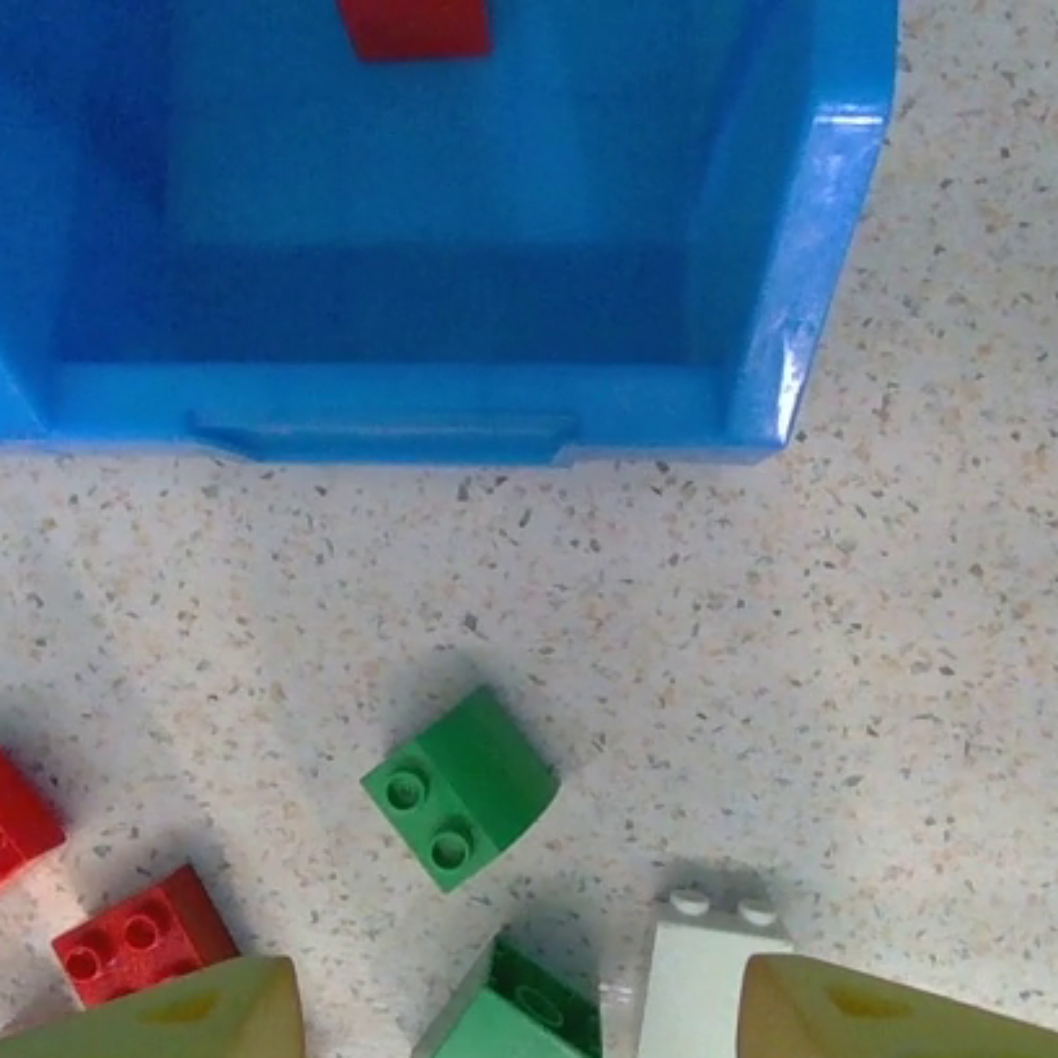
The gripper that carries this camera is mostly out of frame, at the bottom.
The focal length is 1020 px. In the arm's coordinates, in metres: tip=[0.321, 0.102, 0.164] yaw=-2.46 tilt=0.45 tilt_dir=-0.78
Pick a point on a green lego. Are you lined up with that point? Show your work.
Green lego: at (466, 787)
Where the gripper would land: (549, 773)
Offset right in the image ~ -0.018 m
Offset up in the image ~ 0.000 m
Image right, in the arm's axes = (cos(yaw), sin(yaw)) = (cos(-2.46), sin(-2.46)) = (-0.777, -0.630)
Image up, in the arm's axes = (-sin(yaw), cos(yaw)) = (0.630, -0.777)
Move = offset right * image right + offset up * image up = -0.018 * (-0.777, -0.630) + 0.000 * (0.630, -0.777) = (0.014, 0.011) m
Target = tip + move = (0.321, 0.102) + (0.014, 0.011) = (0.335, 0.113) m
Distance to move = sqrt(0.014**2 + 0.011**2) = 0.018 m
Lined up (within 0.02 m)? 0.018 < 0.02, so yes
